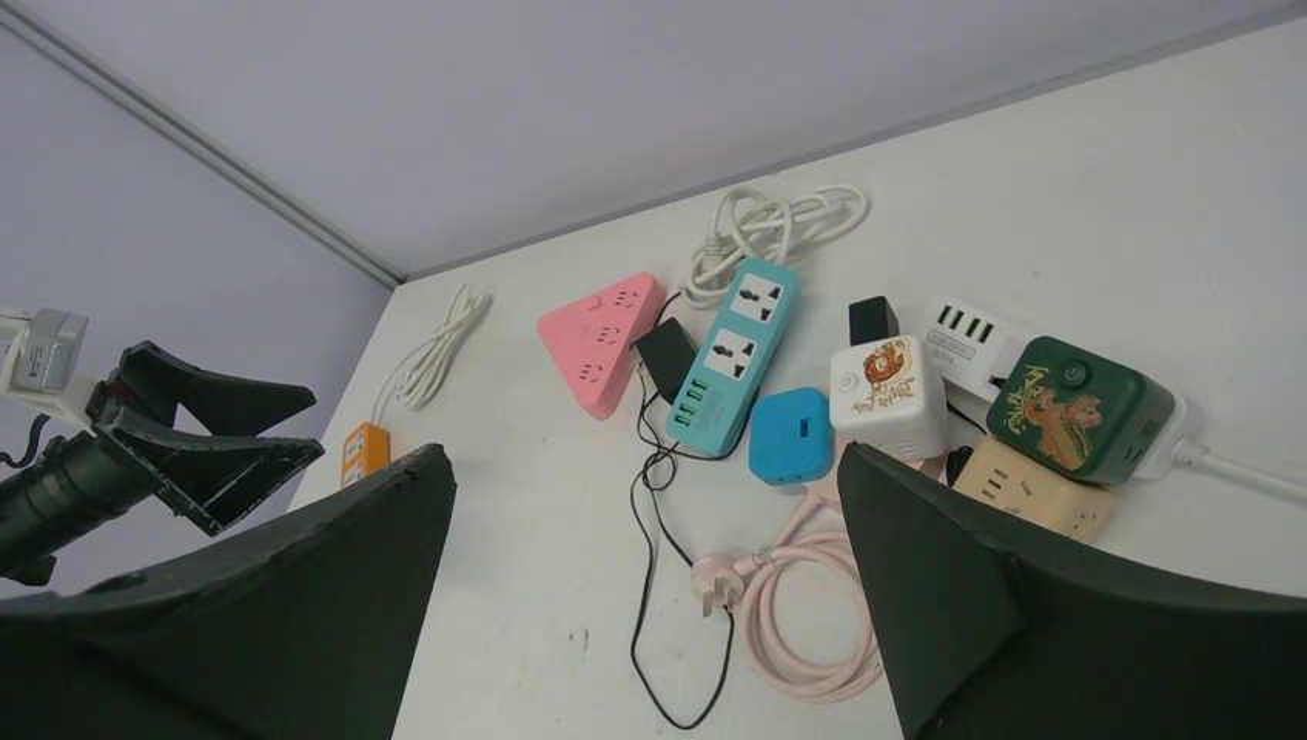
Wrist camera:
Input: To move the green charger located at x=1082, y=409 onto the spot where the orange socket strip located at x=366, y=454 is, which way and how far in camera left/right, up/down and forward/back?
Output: left: 55.1 cm; down: 7.9 cm; forward: 49.6 cm
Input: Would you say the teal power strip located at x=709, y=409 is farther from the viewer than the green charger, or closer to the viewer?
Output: farther
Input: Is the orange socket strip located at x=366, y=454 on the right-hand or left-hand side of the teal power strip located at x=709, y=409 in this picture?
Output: left
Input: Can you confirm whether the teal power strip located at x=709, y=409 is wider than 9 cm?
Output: no
